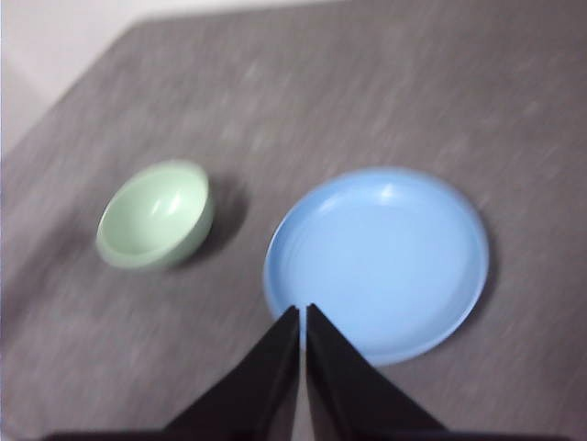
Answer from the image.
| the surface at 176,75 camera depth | 73.2 centimeters. |
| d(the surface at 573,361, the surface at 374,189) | 23.0 centimeters. |
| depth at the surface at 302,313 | 39.2 centimeters. |
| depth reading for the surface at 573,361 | 30.2 centimeters. |
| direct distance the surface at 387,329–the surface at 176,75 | 58.9 centimeters. |
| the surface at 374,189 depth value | 44.4 centimeters. |
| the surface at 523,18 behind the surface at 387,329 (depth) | 16.9 centimeters. |
